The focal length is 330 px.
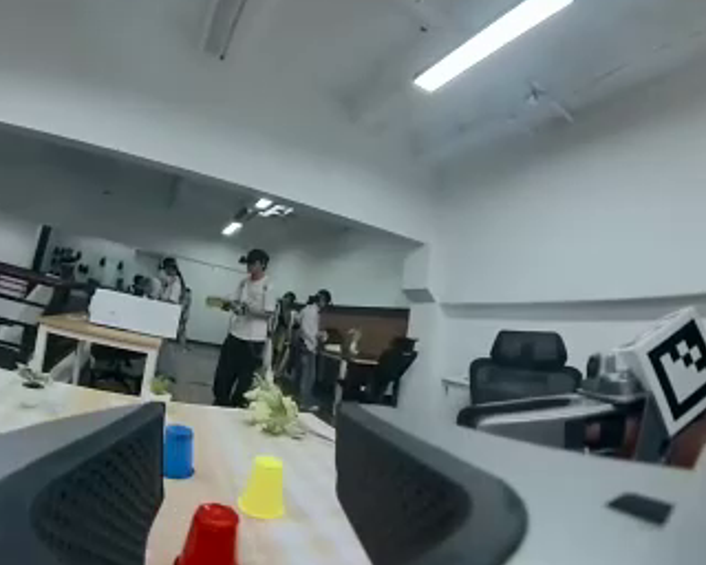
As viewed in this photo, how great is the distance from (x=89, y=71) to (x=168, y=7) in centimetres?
95.4

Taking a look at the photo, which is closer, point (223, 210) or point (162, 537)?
point (162, 537)

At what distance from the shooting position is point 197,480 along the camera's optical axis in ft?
1.581

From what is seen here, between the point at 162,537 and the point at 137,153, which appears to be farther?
the point at 137,153

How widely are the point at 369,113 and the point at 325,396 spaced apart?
3711mm

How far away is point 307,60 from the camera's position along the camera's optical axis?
280.0 centimetres

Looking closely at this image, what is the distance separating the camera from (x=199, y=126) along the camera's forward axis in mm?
2521

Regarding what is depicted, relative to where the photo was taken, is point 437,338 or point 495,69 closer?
point 495,69

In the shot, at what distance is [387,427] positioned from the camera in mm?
95

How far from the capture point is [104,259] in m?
4.542

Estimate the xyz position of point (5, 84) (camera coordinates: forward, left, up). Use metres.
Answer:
(1.485, 2.796, 1.658)

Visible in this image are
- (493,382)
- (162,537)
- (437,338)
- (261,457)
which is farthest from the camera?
(437,338)

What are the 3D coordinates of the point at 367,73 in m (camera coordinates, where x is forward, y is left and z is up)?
(2.970, -0.234, 2.022)

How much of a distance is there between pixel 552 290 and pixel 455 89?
2007 millimetres

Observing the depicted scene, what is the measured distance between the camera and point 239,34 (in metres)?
2.402

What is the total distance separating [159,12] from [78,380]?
11.794 ft

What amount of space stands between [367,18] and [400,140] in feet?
5.455

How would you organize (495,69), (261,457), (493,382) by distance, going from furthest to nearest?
1. (495,69)
2. (493,382)
3. (261,457)

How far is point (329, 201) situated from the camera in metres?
3.223

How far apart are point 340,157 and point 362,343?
8.416ft

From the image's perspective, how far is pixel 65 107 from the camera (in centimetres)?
182.7

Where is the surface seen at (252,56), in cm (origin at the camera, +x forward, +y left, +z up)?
(269.6, 86.5, 220.7)

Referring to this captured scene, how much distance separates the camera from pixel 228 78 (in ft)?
8.839
